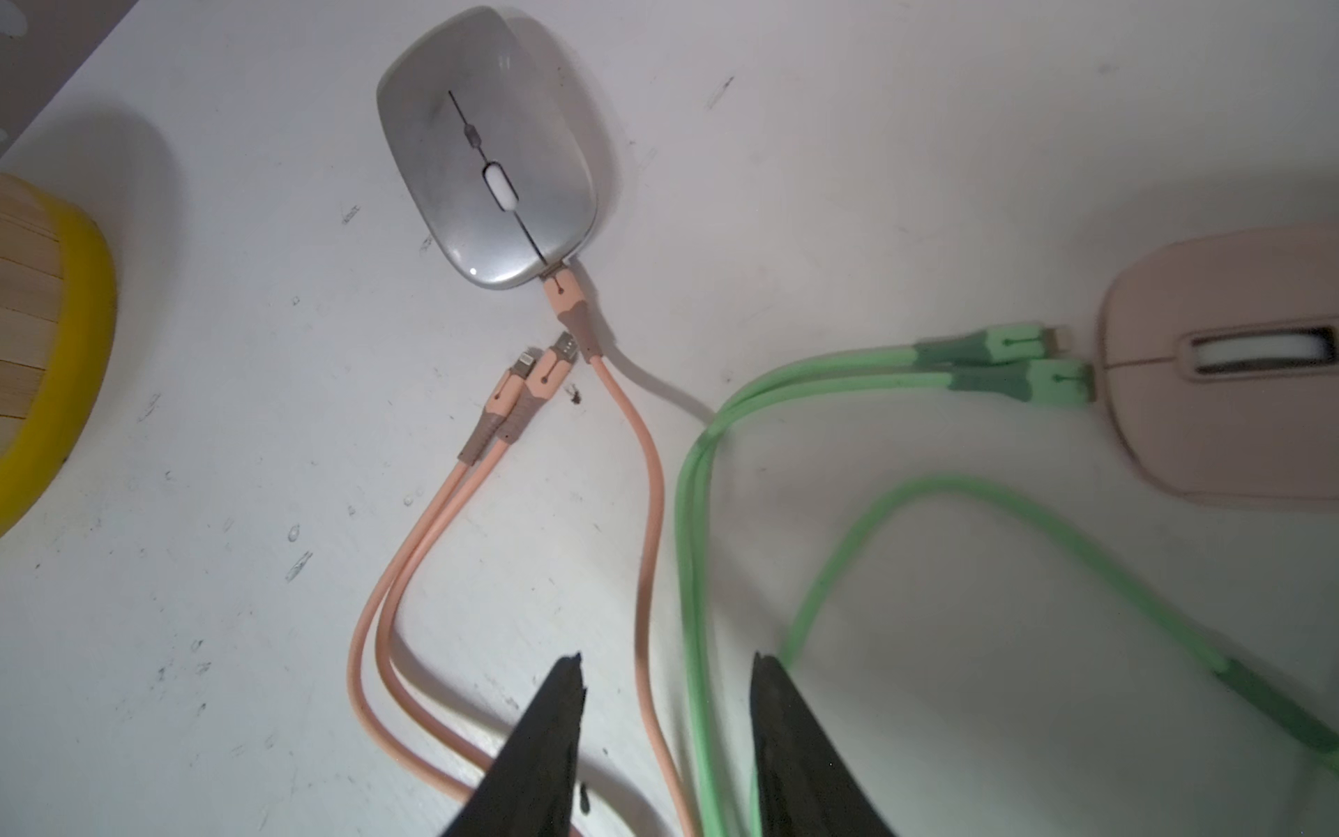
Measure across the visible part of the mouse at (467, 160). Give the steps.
Actual size ~ 5.6 cm
Edge pixels: (408, 189), (563, 114)
Size in pixels = sqrt((563 - 408)**2 + (189 - 114)**2) = 172 px
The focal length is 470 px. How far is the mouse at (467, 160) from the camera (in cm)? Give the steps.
Depth = focal length * actual size / size in pixels = 470 * 5.6 / 172 = 15.3 cm
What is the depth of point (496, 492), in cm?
15.0
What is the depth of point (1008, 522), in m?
0.121
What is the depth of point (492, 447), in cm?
15.3
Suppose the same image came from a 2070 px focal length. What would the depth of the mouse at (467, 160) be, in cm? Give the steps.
Depth = focal length * actual size / size in pixels = 2070 * 5.6 / 172 = 67.4 cm
